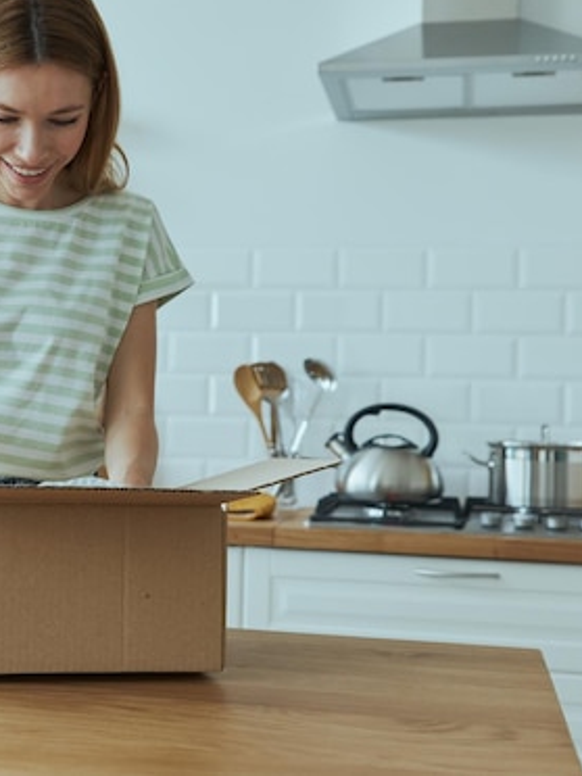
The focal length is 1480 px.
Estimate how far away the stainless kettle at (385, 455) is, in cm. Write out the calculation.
Edges: (327, 444), (438, 444)
Actual size parallel to the image plane ≈ 23.8 cm
Size in the image = 438 - 327 = 111 px
Distance = focal length * actual size / size in the image = 1480 * 23.8 / 111 = 317.3 cm
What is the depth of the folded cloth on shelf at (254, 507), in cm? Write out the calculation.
Edges: (226, 507), (277, 505)
Actual size parallel to the image plane ≈ 10.8 cm
Size in the image = sqrt((277 - 226)^2 + (507 - 505)^2) = 51 px
Distance = focal length * actual size / size in the image = 1480 * 10.8 / 51 = 313.4 cm
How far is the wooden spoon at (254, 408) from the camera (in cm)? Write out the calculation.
Edges: (238, 365), (270, 454)
Actual size parallel to the image plane ≈ 22.6 cm
Size in the image = sqrt((270 - 238)^2 + (454 - 365)^2) = 95 px
Distance = focal length * actual size / size in the image = 1480 * 22.6 / 95 = 352.1 cm
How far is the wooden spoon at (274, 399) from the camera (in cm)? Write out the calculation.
Edges: (268, 361), (285, 455)
Actual size parallel to the image plane ≈ 22.9 cm
Size in the image = sqrt((285 - 268)^2 + (455 - 361)^2) = 96 px
Distance = focal length * actual size / size in the image = 1480 * 22.9 / 96 = 353.0 cm
